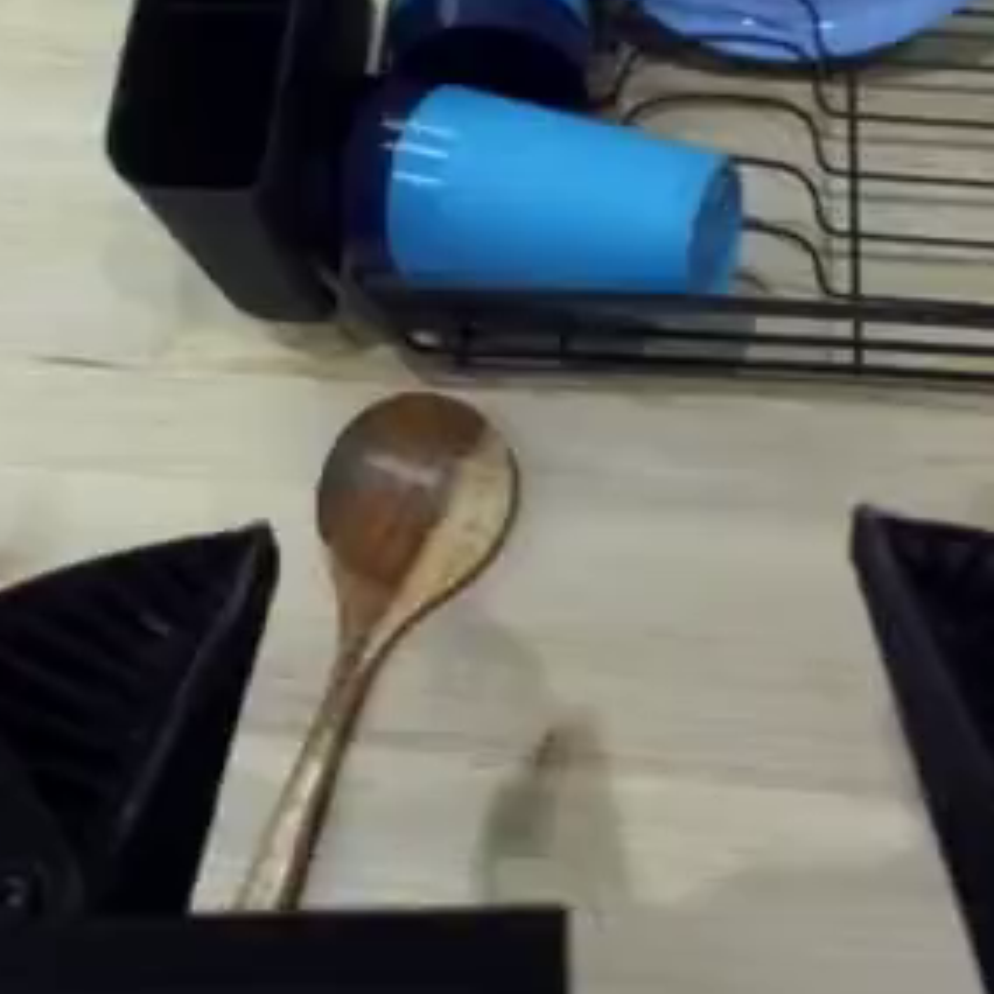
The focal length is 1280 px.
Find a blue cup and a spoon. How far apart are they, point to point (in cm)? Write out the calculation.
Blue cup: at (512, 197), depth ≈ 40.8 cm
Spoon: at (418, 470), depth ≈ 46.2 cm
Difference across the image ≈ 9.6 cm
Depth difference = 46.2 − 40.8 = 5.4 cm
Total distance = √(difference across the image² + depth difference²) = √(9.6² + 5.4²) = 11.0 cm
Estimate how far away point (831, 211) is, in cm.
51.0
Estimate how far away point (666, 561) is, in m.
0.464
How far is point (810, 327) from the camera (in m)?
0.494
